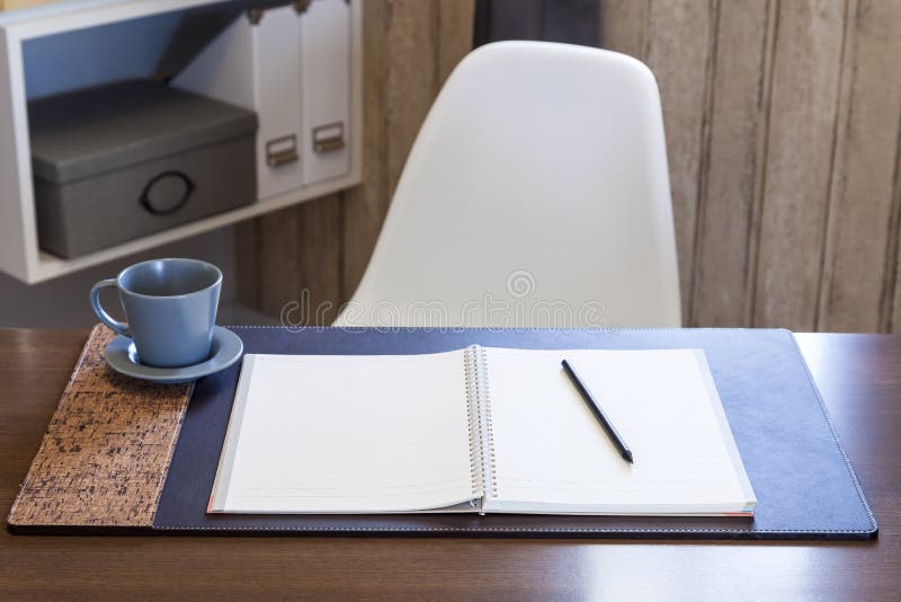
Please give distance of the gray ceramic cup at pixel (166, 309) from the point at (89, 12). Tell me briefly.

Close to 3.2 ft.

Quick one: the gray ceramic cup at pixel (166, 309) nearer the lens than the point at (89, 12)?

Yes.

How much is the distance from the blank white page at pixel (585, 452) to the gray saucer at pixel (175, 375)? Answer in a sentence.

I'd say 1.2 ft.

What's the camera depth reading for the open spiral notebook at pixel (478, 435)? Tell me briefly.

5.3 ft from the camera.

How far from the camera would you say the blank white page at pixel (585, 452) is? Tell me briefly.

5.3 ft or so.

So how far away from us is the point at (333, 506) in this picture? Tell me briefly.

Roughly 5.0 ft.

